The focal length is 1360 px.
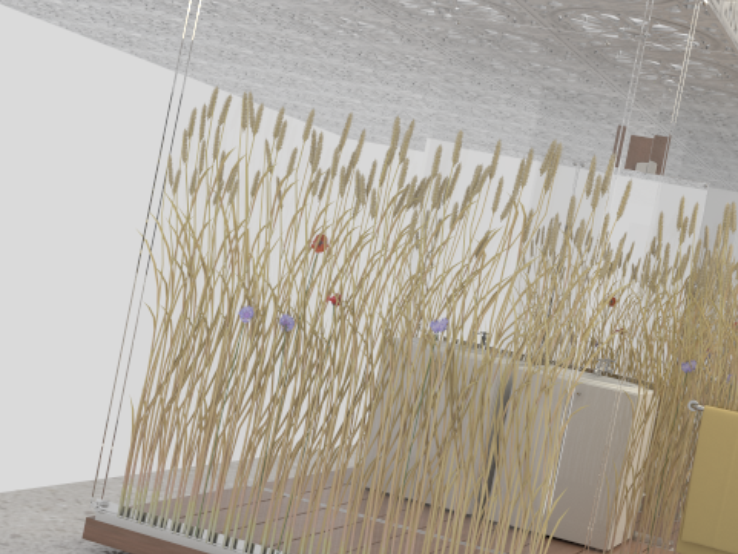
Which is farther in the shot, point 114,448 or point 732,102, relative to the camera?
point 732,102

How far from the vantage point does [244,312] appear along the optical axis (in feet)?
17.1

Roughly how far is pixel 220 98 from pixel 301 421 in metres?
1.28

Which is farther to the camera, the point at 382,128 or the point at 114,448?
the point at 114,448

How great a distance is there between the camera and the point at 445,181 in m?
4.93

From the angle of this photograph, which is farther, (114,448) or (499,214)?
(114,448)

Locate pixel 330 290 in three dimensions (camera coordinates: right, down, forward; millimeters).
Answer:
(-141, 52, 5080)

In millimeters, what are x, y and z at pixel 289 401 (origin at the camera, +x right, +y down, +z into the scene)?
(-296, 465, 5118)

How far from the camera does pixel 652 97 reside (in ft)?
23.5

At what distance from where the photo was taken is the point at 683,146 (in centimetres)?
584

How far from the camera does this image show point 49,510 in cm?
604

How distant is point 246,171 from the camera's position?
207 inches

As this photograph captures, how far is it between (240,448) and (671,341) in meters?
1.93

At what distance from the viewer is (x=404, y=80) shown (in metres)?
5.02

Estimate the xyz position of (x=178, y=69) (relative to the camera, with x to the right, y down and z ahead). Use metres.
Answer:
(-0.74, -0.81, 5.39)

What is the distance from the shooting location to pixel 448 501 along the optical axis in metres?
4.85

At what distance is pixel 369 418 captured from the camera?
4.99 meters

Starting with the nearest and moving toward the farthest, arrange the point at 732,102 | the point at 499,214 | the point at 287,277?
1. the point at 499,214
2. the point at 287,277
3. the point at 732,102

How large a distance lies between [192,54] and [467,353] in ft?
5.33

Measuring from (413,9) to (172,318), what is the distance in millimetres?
1501

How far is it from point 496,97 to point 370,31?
56 centimetres

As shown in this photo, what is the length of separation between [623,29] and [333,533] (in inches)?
82.4

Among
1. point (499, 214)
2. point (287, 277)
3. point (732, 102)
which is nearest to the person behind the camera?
point (499, 214)
